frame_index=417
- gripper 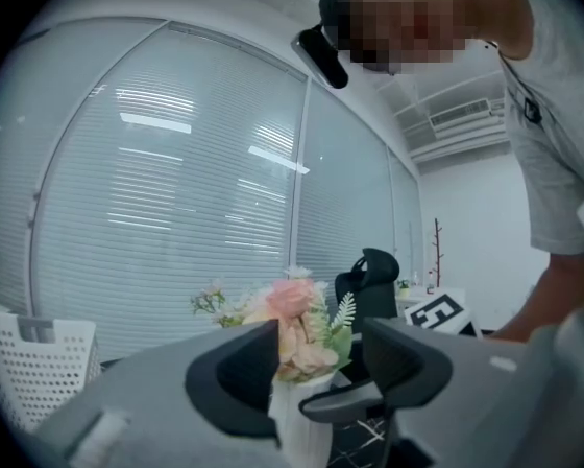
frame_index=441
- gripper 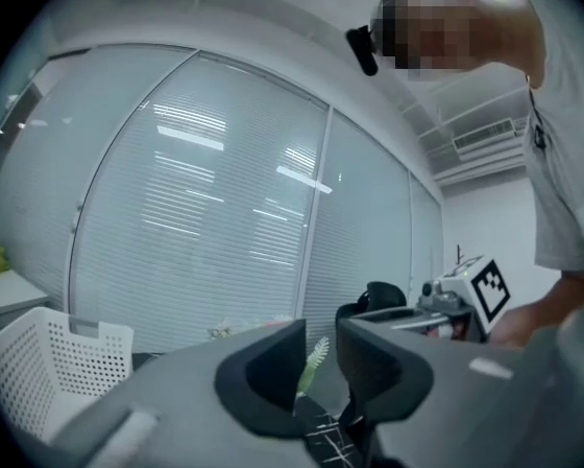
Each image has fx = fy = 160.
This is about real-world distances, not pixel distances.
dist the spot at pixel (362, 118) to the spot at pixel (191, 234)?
Approx. 165.7cm.

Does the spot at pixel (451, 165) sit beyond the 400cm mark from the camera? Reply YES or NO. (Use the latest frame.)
NO.

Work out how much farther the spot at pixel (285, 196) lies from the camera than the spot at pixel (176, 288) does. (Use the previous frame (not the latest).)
Approx. 28.4cm.

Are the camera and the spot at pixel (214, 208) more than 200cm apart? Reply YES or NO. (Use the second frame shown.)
NO.

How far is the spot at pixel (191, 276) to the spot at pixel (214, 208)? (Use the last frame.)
Approx. 31.2cm.

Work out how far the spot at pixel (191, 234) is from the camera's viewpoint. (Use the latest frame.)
Approx. 63.7cm.

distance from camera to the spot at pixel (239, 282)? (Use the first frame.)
Approx. 61.3cm.

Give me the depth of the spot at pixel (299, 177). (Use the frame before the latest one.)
Approx. 83.1cm.

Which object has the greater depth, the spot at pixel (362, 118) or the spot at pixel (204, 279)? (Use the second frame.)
The spot at pixel (362, 118).

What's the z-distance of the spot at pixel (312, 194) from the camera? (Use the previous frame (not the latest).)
Approx. 86.7cm.

